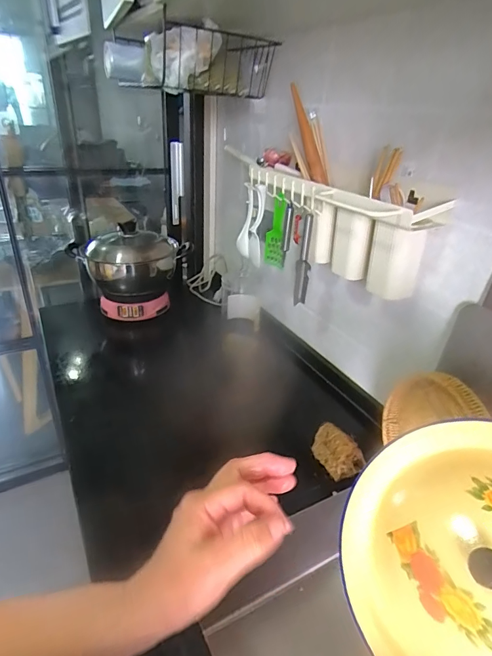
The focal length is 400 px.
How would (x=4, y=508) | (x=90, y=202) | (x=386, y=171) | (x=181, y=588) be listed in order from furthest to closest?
(x=90, y=202) → (x=4, y=508) → (x=386, y=171) → (x=181, y=588)

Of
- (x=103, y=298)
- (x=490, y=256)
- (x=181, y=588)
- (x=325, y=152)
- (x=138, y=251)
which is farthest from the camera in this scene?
(x=103, y=298)

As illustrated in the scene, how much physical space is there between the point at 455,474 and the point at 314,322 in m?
0.717

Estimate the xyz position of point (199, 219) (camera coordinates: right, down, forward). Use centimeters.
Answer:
(-15.7, -36.3, 133.9)

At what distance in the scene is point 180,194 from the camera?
4.151 ft

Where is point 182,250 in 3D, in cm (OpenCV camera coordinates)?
(-18.1, -21.8, 113.1)

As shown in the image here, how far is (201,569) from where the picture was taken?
0.800 ft

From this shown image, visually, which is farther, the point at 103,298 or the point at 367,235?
the point at 103,298

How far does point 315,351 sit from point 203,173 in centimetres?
72.3

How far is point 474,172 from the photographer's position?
1.877 ft

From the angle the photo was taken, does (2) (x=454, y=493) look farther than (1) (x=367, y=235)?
No

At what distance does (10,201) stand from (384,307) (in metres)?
1.095

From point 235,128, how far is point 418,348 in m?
0.823

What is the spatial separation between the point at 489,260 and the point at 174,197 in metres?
0.965

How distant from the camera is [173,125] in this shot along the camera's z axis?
3.919 ft

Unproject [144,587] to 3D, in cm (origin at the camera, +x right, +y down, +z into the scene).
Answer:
(-6.4, 16.3, 25.1)

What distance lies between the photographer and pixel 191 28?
0.704m

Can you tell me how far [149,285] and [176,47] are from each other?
1.882 feet

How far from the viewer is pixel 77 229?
1.325 meters

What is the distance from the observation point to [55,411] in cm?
160.9

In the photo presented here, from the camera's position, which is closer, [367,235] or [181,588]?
[181,588]

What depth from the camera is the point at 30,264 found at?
1468mm

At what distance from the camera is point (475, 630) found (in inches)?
8.76
